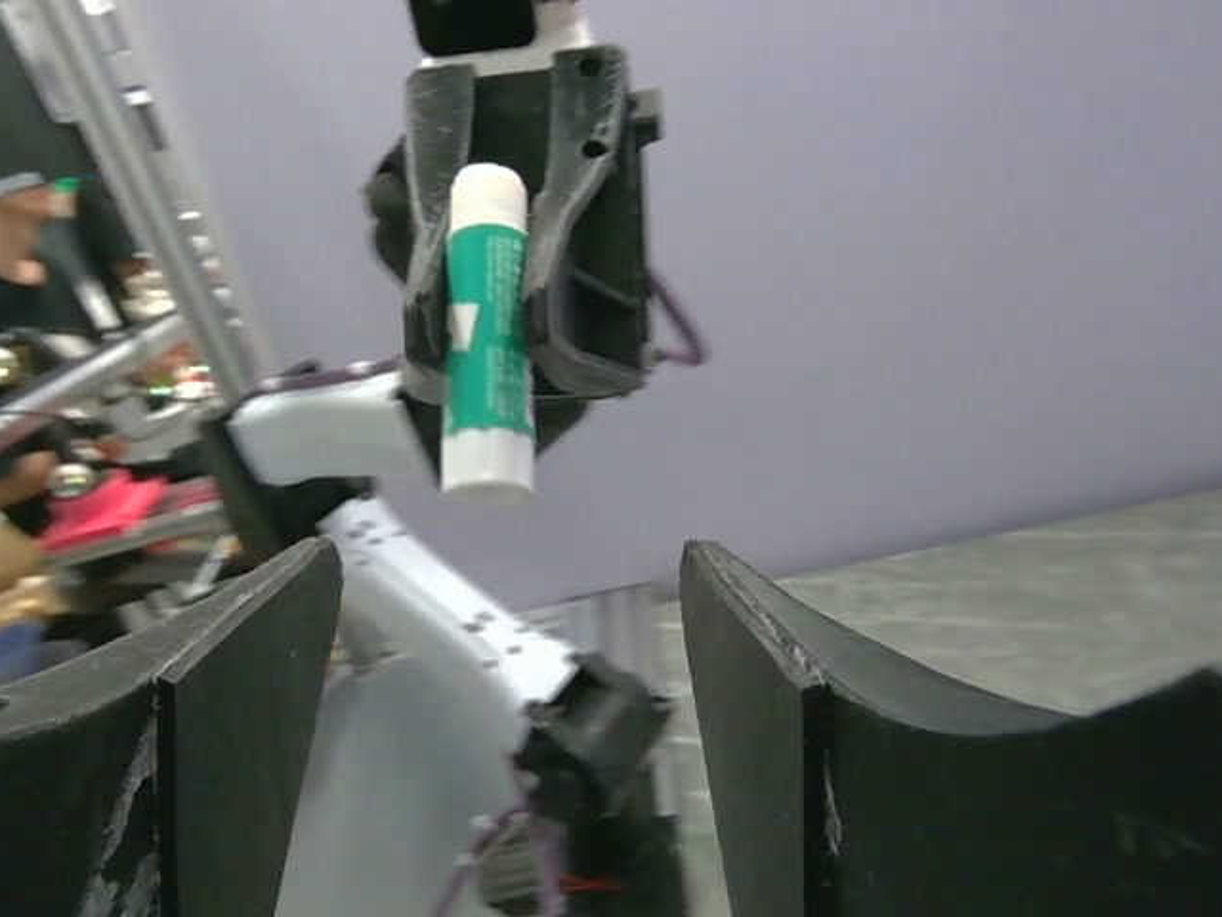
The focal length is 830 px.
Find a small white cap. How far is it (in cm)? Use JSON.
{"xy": [485, 190], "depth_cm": 18.2}
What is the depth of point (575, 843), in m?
0.53
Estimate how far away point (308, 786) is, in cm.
72.0
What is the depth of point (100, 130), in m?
0.62
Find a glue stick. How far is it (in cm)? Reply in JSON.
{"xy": [485, 453], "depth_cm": 16.5}
